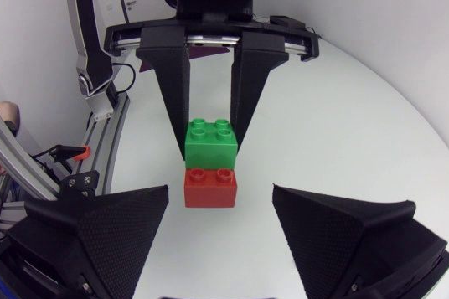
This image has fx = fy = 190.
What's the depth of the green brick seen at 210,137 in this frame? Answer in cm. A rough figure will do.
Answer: The depth is 12 centimetres.
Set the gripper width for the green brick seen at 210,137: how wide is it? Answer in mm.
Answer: That'd be about 30 millimetres.
